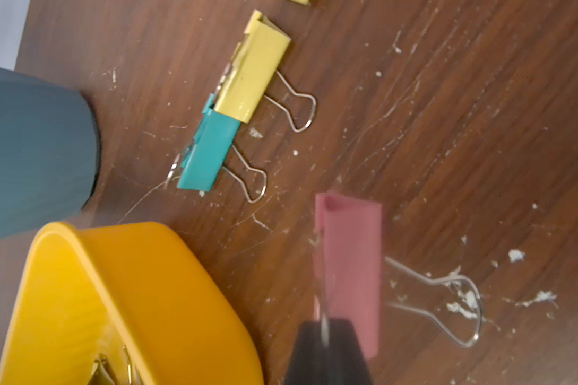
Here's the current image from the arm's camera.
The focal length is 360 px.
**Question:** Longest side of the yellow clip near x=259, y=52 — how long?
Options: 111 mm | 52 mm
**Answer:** 52 mm

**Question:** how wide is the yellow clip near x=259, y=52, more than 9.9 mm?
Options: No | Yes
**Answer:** Yes

